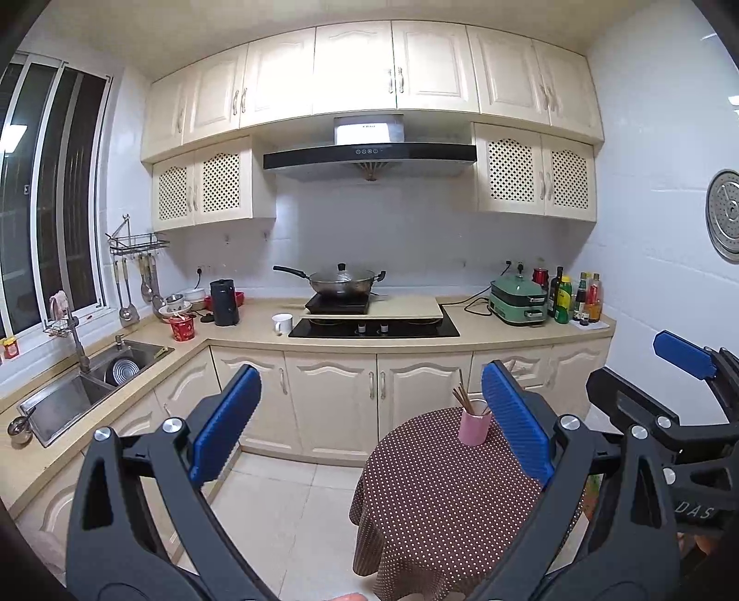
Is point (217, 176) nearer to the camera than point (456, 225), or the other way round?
point (217, 176)
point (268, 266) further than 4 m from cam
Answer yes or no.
no
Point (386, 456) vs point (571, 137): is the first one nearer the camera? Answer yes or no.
yes
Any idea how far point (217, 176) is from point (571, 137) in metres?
1.88 m
